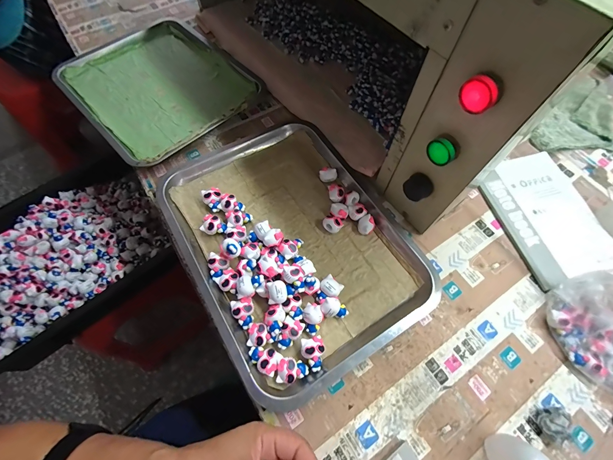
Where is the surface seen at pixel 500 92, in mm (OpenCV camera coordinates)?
(149, -106, 225)

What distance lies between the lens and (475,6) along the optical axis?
8.26 inches

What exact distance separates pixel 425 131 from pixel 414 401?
0.29 metres

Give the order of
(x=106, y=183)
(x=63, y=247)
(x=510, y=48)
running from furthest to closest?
1. (x=106, y=183)
2. (x=63, y=247)
3. (x=510, y=48)

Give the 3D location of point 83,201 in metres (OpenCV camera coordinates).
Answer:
(-0.477, -0.062, 0.623)

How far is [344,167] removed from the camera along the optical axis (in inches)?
17.39

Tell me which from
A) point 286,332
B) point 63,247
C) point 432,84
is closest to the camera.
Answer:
point 432,84

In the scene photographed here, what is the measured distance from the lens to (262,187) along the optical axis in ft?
1.42

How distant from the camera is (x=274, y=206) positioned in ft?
1.37

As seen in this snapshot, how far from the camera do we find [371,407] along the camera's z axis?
317 millimetres

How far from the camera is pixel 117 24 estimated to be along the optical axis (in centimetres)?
62.9

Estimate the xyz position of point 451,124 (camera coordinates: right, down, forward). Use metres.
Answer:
(0.139, -0.101, 0.278)

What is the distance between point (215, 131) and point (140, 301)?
394 millimetres

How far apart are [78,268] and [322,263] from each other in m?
0.47

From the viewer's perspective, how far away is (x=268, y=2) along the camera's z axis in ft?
1.95

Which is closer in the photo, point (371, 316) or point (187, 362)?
point (371, 316)

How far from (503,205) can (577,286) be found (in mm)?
133

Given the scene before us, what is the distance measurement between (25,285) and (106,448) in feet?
1.40

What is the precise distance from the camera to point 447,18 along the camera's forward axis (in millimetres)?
230

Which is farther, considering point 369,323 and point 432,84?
point 369,323

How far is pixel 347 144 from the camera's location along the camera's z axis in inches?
18.12

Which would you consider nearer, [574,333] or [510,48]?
[510,48]

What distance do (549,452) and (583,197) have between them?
1.156 ft
